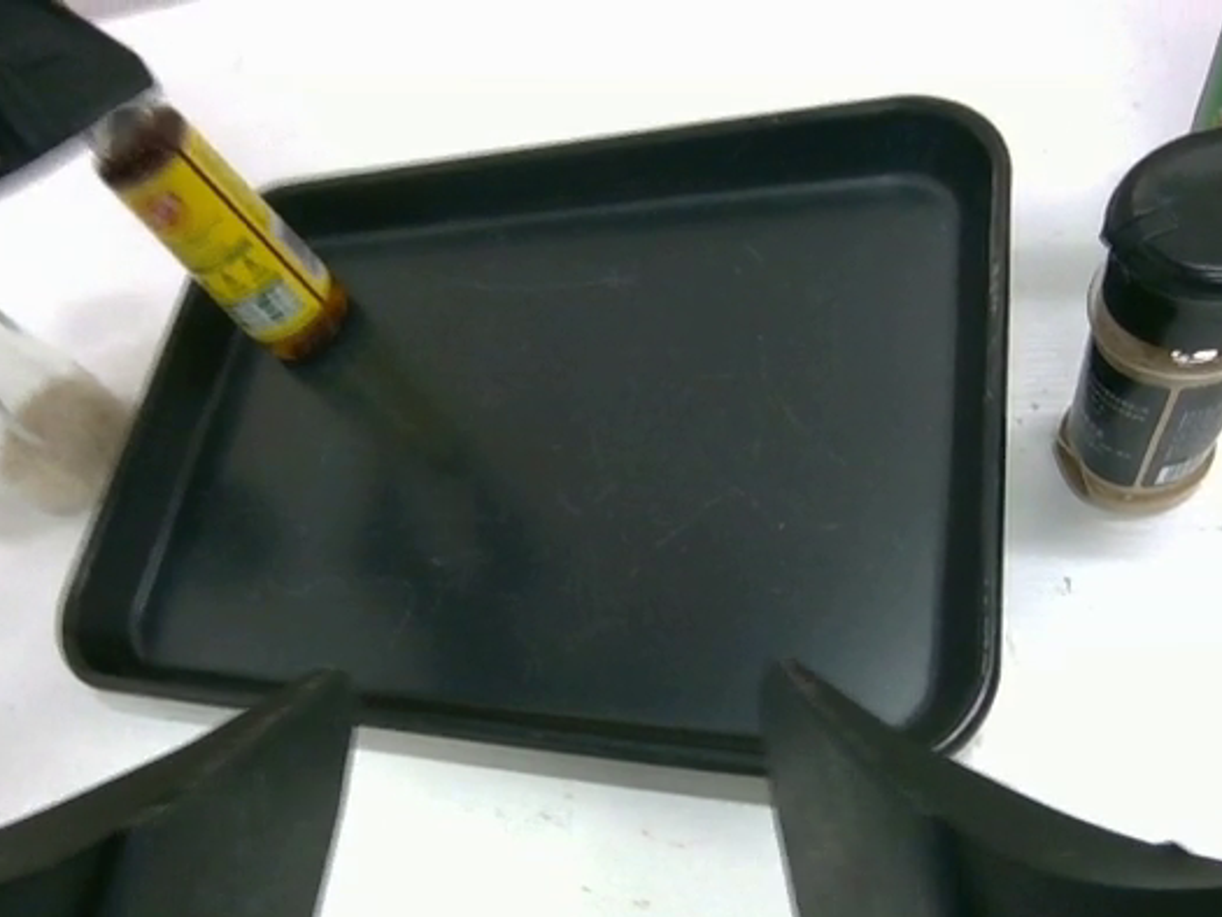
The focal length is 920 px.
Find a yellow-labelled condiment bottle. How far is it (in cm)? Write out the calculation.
Location: (252, 266)
Endpoints: (184, 262), (255, 194)
Size in pixels = √((255 − 184)² + (262 − 194)²) = 98 px
Actual size ≈ 3.7 cm
Depth = focal length × actual size / size in pixels = 920 × 3.7 / 98 = 34.7 cm
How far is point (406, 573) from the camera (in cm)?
34.0
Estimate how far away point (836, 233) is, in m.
0.334
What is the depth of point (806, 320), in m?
0.324
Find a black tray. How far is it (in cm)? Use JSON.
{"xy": [645, 431], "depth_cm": 32.9}
